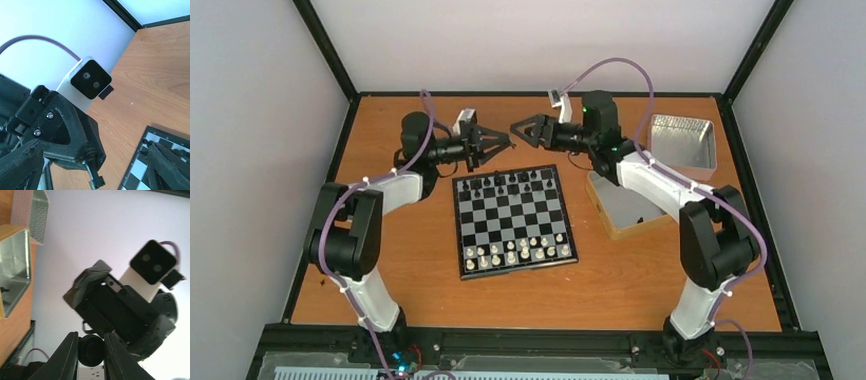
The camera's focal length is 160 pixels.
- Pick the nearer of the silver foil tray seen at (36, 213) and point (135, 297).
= point (135, 297)
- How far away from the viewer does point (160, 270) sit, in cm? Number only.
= 18.4
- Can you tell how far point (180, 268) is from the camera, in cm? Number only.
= 77.6
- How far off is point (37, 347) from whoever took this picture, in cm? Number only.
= 83.7
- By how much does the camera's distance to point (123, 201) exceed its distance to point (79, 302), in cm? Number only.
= 52.8
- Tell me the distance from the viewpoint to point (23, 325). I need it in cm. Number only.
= 64.4
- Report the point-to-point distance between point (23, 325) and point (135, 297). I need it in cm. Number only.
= 60.3
